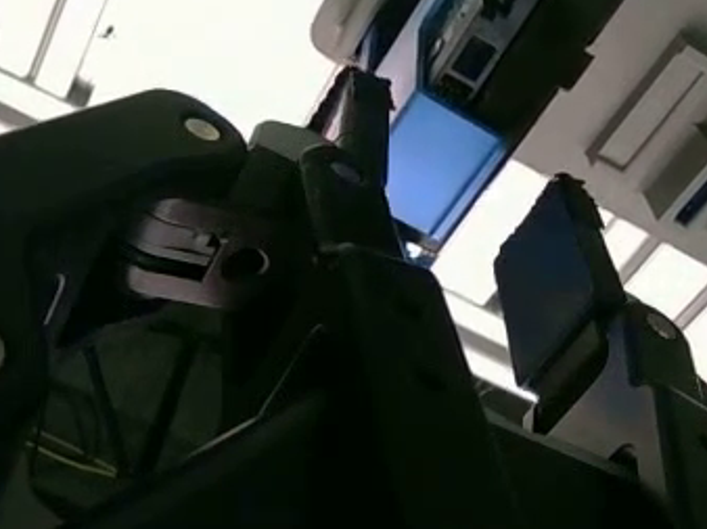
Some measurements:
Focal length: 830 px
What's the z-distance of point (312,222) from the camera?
10.1 centimetres
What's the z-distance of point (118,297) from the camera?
10.2 centimetres
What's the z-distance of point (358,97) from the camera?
13.9 centimetres
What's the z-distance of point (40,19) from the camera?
32.0 centimetres
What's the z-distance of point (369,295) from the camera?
8.7 centimetres
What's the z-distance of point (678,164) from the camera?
31.6 centimetres
